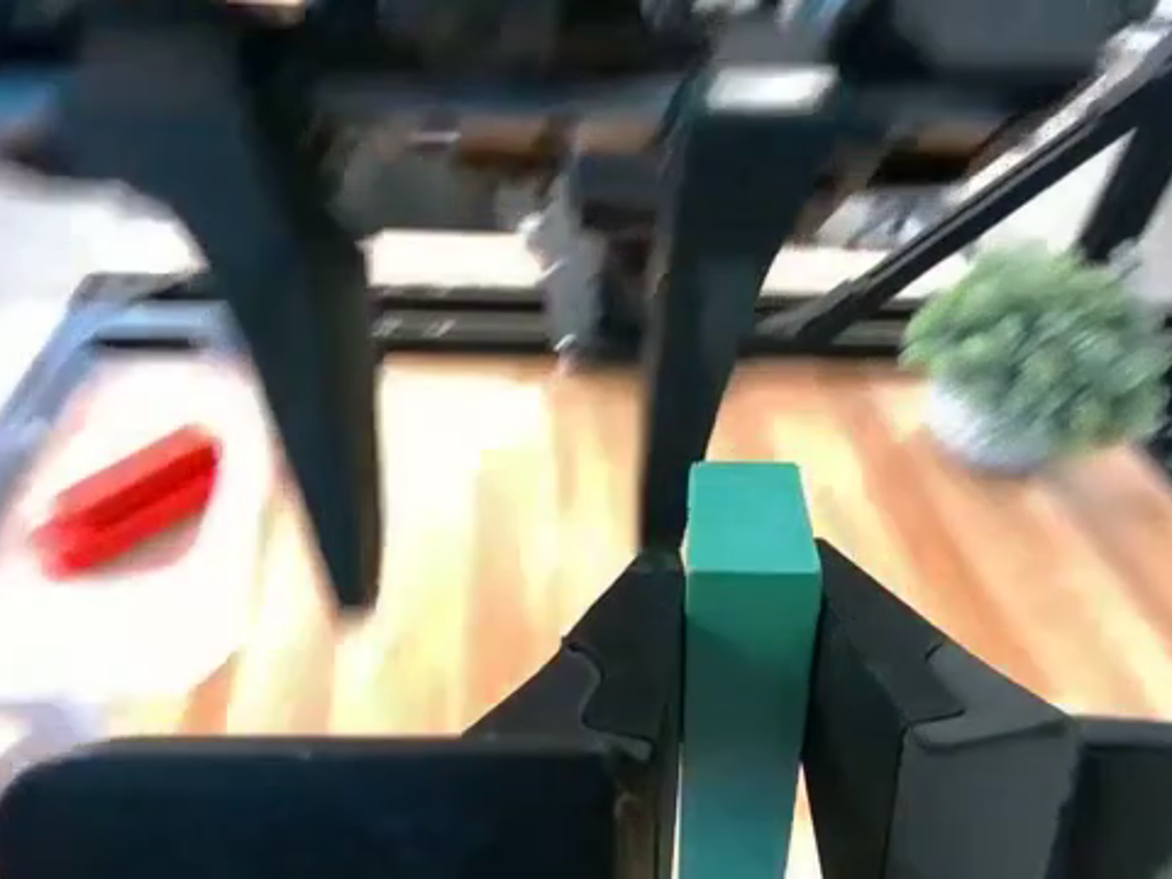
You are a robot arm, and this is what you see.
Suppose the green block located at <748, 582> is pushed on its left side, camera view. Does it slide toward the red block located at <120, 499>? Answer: no
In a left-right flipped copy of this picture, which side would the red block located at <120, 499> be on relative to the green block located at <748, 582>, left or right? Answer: right
